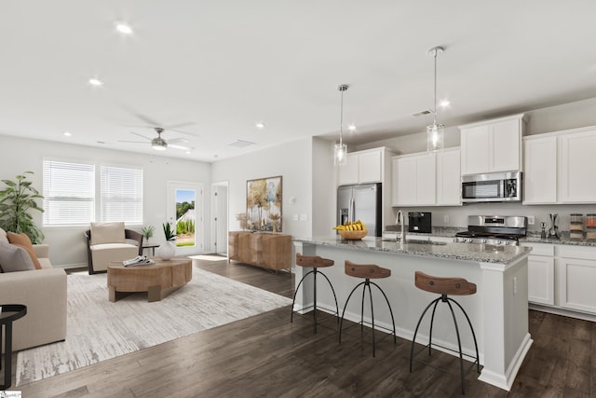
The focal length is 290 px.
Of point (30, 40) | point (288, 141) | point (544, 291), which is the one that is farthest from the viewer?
point (288, 141)

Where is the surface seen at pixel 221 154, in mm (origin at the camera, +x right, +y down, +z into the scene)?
(-1955, -1137, 7488)

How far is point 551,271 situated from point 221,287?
4563 millimetres

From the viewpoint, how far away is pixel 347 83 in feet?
10.9

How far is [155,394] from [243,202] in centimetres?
556

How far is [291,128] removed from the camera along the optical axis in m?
5.19

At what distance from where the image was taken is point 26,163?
5.97m

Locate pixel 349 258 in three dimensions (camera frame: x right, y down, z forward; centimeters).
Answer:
(60, 70, 344)

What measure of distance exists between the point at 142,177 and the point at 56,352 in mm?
5482

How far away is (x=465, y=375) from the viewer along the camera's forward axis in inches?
91.6

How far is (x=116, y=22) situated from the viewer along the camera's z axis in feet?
7.48

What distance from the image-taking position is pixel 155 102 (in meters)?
3.98

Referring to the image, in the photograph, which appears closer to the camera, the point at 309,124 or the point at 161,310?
the point at 161,310

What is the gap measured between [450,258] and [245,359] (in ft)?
6.30

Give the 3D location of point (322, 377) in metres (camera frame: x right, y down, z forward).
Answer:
(0.19, 1.38, 2.27)

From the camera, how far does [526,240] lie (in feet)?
12.3

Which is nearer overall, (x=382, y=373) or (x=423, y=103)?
(x=382, y=373)

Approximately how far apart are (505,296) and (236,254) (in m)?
5.47

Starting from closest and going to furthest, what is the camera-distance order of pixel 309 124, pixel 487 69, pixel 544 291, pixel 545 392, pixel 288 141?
pixel 545 392
pixel 487 69
pixel 544 291
pixel 309 124
pixel 288 141

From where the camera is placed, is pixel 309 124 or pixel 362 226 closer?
pixel 362 226

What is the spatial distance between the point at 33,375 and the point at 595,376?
4.40m

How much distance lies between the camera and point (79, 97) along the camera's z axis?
12.4 ft

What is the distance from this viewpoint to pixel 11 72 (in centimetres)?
308
